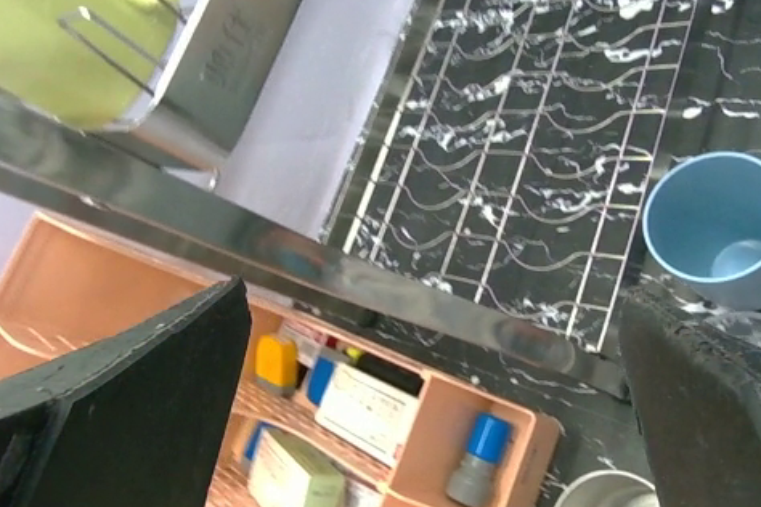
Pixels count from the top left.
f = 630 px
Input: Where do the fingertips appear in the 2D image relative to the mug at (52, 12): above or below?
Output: In the 2D image, the fingertips are below the mug at (52, 12).
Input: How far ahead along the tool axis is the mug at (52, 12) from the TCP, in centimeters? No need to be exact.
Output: 14 cm.
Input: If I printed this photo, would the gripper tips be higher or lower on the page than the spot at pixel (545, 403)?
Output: The gripper tips are higher in the photo.
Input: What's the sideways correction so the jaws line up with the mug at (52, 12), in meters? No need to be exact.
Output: Roughly 0.15 m left for the mug at (52, 12).
